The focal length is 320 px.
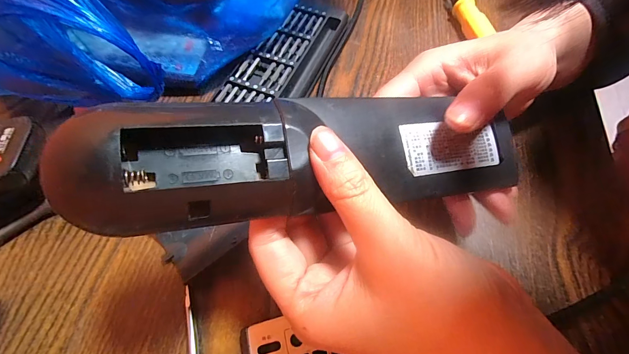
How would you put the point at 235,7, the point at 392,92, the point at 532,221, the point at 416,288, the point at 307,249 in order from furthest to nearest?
the point at 235,7 → the point at 532,221 → the point at 392,92 → the point at 307,249 → the point at 416,288

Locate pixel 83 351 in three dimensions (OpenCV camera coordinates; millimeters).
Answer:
(-122, 92, 171)

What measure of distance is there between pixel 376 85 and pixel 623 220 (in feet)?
0.65

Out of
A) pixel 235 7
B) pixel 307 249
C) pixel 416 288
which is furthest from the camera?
pixel 235 7

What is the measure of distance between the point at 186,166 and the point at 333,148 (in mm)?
54

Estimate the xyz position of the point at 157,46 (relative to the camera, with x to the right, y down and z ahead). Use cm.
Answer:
(-12.6, -10.5, 26.3)

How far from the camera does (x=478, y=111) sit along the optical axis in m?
0.13

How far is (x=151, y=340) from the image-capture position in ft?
0.57

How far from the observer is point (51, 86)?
0.22 meters

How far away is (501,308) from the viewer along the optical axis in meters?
0.10

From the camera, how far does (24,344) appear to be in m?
0.17

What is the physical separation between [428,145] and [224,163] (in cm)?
9.0

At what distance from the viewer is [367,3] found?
324mm

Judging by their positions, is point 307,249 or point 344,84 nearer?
point 307,249

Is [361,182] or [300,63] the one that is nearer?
[361,182]

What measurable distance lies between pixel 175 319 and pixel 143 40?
214mm

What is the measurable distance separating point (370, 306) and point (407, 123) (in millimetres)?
82

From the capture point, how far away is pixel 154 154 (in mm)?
115

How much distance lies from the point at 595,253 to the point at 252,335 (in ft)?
0.70

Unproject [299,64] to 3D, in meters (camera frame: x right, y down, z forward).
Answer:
(-0.012, -0.093, 0.266)

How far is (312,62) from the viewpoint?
27.3 centimetres

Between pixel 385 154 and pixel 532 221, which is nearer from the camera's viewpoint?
pixel 385 154

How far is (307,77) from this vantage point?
26.5cm
